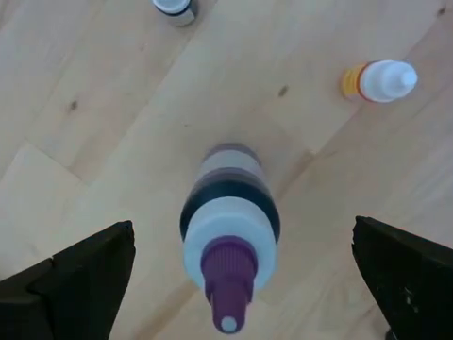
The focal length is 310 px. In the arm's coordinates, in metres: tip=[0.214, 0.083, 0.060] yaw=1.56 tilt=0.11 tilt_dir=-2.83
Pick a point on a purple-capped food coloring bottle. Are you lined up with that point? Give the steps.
Purple-capped food coloring bottle: pixel (229, 237)
Spot straight below the gripper: (241, 226)
Error right in the picture ~ -0.004 m
Error up in the picture ~ 0.010 m (measured in the arm's xy plane; from this camera angle, the point appears below the landing spot)
Picture right, in the arm's axes = (cos(yaw), sin(yaw)) = (cos(1.56), sin(1.56)) = (0.011, 1.000)
Picture up, in the arm's axes = (-sin(yaw), cos(yaw)) = (-1.000, 0.011)
Move = error right * picture right + error up * picture up = -0.004 * (0.011, 1.000) + 0.010 * (-1.000, 0.011) = (-0.010, -0.004) m
Goal = tip + move = (0.214, 0.083) + (-0.010, -0.004) = (0.204, 0.079) m
Length of the move = sqrt((-0.010)**2 + (-0.004)**2) = 0.011 m
Lined up (within 0.02 m)? 0.011 < 0.02, so yes
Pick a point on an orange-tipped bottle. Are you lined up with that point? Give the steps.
Orange-tipped bottle: pixel (377, 81)
Spot straight below the gripper: (241, 226)
Error right in the picture ~ 0.056 m
Error up in the picture ~ 0.052 m
Picture right, in the arm's axes = (cos(yaw), sin(yaw)) = (cos(1.56), sin(1.56)) = (0.011, 1.000)
Picture up, in the arm's axes = (-sin(yaw), cos(yaw)) = (-1.000, 0.011)
Move = error right * picture right + error up * picture up = 0.056 * (0.011, 1.000) + 0.052 * (-1.000, 0.011) = (-0.051, 0.057) m
Goal = tip + move = (0.214, 0.083) + (-0.051, 0.057) = (0.163, 0.140) m
Length of the move = sqrt((-0.051)**2 + 0.057**2) = 0.076 m
Lined up (within 0.02 m)? 0.076 >= 0.02, so no
